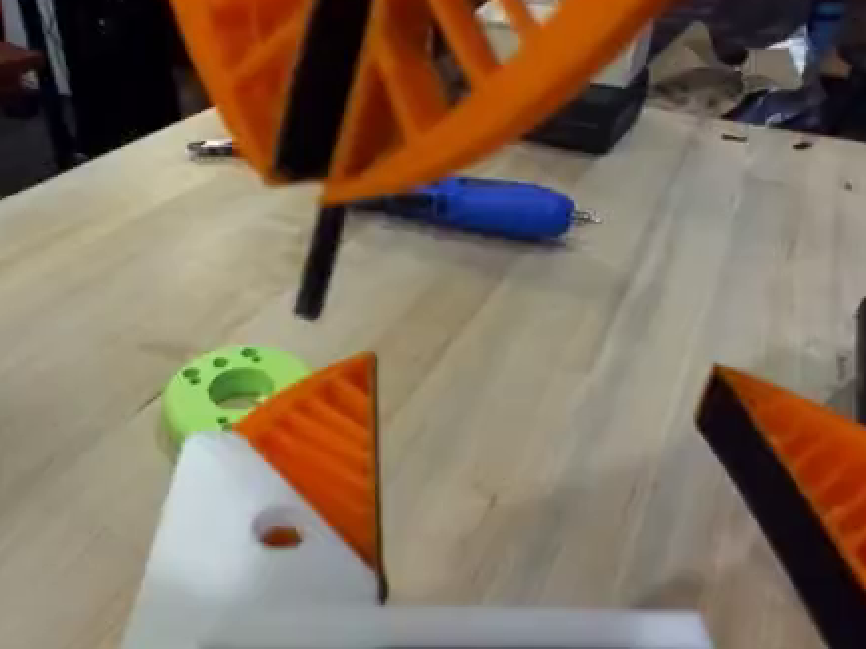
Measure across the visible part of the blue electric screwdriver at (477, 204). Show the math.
Physical size: about 4.2 cm
Endpoints: (474, 231), (481, 180)
Size in pixels = sqrt((481 - 474)^2 + (231 - 180)^2) = 51 px
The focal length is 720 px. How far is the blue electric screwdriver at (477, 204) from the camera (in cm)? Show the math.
Depth = focal length * physical size / size in pixels = 720 * 4.2 / 51 = 59.3 cm
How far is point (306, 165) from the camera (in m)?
0.10
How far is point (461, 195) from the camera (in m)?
0.60
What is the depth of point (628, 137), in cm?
82.6
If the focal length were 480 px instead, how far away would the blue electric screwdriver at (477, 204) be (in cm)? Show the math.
Depth = focal length * physical size / size in pixels = 480 * 4.2 / 51 = 39.5 cm
